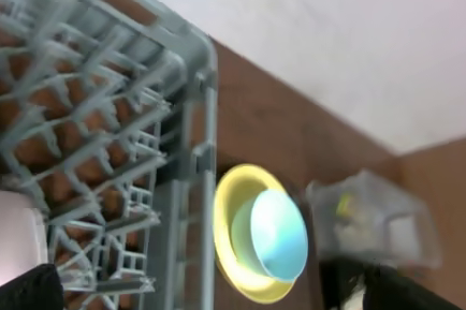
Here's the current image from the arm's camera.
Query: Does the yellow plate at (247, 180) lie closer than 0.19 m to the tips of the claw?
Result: no
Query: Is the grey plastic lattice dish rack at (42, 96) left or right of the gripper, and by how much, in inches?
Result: 6.4 in left
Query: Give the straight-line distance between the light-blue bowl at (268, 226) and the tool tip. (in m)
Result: 0.429 m
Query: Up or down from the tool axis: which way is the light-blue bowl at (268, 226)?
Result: down
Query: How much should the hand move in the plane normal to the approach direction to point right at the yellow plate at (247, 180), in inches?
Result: 2.0 in right and 6.8 in down
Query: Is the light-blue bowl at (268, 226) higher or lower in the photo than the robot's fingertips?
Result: higher
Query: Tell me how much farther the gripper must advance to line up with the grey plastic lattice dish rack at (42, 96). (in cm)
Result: 25.5 cm
